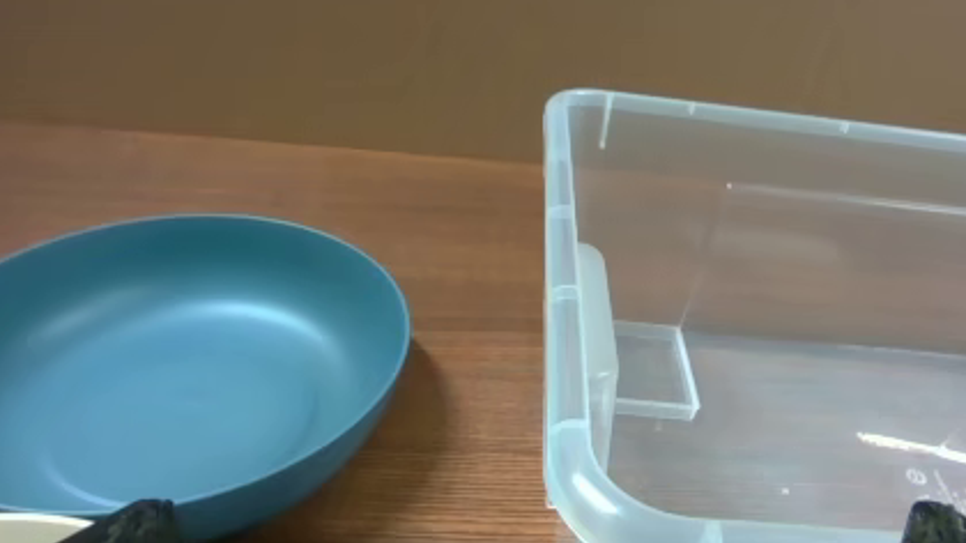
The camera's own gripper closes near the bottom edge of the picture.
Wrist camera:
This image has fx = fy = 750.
Question: With 200 millimeters more along my pointing direction, would I still be short of the container at pixel [888, 316]? Return a boolean.
Answer: true

Question: Are my fingertips within 200 millimeters of the blue bowl at pixel [162, 360]? Return a boolean.
Answer: false

Question: Quick one: lateral offset from the jaws to the container at pixel [888, 316], in millimetres?
Answer: right by 198 millimeters

